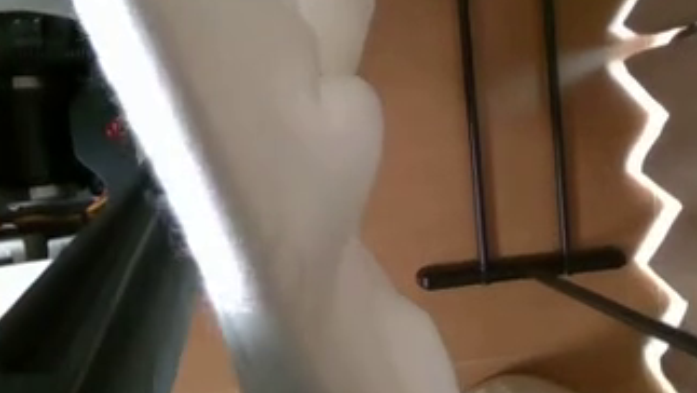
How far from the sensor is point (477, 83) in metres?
1.298

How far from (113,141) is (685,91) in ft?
3.151

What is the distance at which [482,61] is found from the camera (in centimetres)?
130.1

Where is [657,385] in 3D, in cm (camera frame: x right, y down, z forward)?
(63.7, 38.9, 137.3)

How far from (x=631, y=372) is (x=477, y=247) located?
0.427 meters

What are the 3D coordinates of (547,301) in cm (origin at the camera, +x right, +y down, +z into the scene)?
(39.6, 20.6, 134.7)

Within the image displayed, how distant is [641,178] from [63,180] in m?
1.045

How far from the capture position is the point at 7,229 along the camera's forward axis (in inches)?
42.39

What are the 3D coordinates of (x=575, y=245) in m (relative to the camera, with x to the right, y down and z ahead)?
(0.452, 0.095, 1.342)

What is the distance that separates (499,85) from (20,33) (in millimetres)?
799

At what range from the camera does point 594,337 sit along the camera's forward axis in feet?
4.469

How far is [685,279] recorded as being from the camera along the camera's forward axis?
48.29 inches

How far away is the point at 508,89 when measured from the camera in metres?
1.309

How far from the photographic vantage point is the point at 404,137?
1294 millimetres

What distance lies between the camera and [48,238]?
1.067 metres

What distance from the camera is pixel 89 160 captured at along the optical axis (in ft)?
3.388

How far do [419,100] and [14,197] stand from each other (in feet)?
2.236
